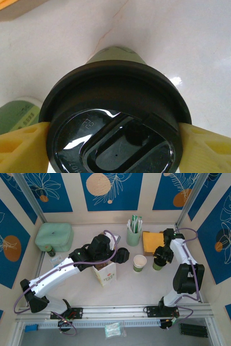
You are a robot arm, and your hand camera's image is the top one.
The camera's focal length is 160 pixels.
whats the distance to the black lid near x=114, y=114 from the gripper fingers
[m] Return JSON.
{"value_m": 0.023}

